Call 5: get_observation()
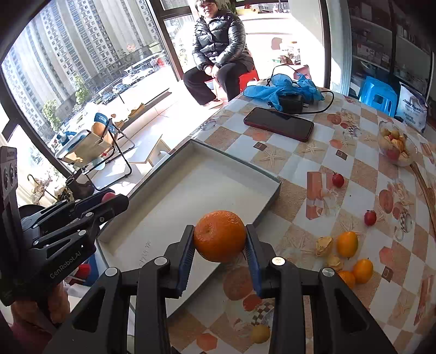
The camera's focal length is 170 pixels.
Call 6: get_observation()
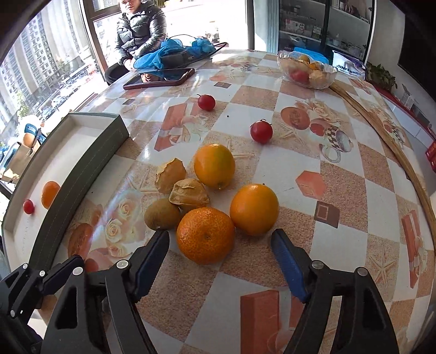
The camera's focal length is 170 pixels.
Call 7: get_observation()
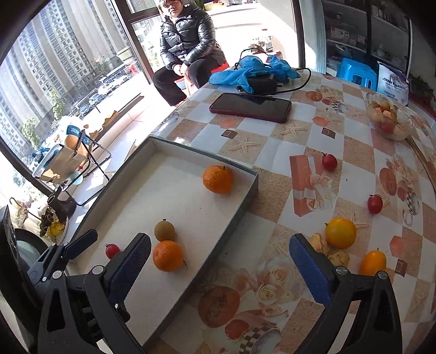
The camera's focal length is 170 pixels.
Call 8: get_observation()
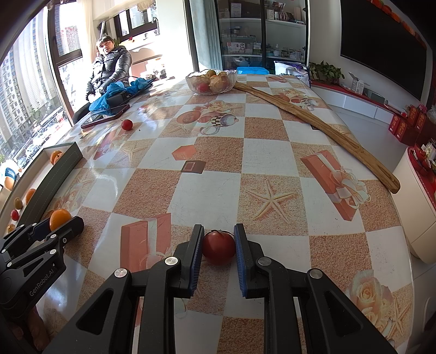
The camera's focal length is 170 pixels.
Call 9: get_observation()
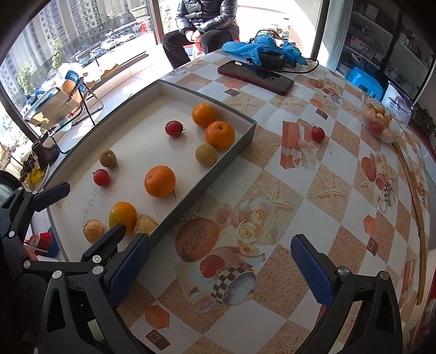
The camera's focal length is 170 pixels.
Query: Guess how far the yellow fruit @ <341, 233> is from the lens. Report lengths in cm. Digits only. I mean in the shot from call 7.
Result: 13.0
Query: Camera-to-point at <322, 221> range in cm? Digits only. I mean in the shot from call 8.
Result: 12.5
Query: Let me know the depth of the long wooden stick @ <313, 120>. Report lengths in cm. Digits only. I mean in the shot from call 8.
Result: 22.0
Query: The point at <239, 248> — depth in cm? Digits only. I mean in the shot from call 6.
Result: 11.6
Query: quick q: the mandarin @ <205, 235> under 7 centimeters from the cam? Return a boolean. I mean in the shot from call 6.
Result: false
